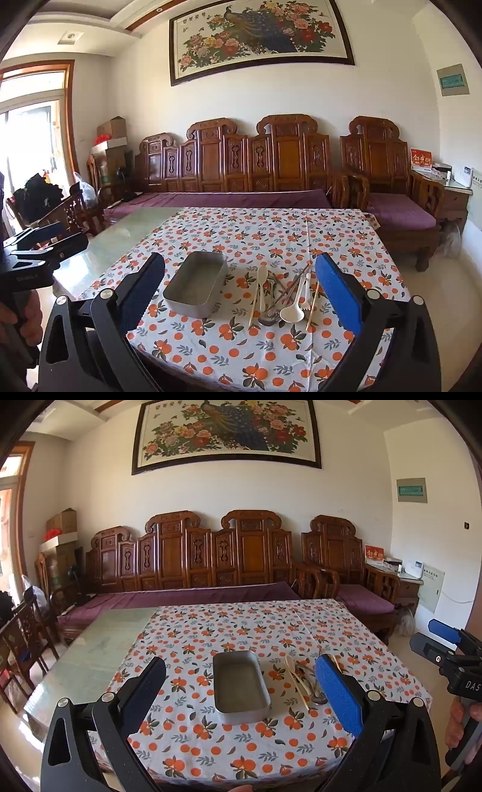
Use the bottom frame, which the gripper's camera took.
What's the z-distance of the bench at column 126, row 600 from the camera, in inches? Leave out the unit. 52.1
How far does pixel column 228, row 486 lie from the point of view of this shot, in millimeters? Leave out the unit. 1384
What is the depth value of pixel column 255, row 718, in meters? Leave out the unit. 0.354
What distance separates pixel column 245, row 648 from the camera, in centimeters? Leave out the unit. 62.3
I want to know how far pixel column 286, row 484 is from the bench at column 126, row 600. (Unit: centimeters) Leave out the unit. 173.1
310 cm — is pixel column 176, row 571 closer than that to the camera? yep
